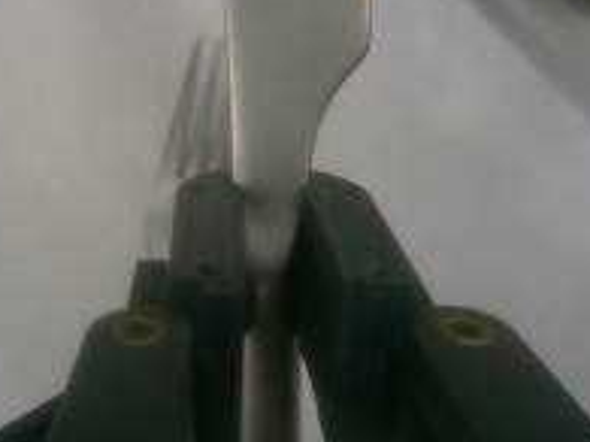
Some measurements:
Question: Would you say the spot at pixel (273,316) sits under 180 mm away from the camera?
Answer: Yep

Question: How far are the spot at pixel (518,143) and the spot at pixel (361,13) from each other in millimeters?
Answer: 118 mm

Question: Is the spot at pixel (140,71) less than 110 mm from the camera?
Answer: Nope

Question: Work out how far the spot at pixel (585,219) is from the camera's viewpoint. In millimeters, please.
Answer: 182 mm

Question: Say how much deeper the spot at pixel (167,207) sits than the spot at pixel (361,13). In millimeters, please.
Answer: 101 mm

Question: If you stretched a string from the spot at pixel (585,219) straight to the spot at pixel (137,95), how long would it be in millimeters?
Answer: 126 mm

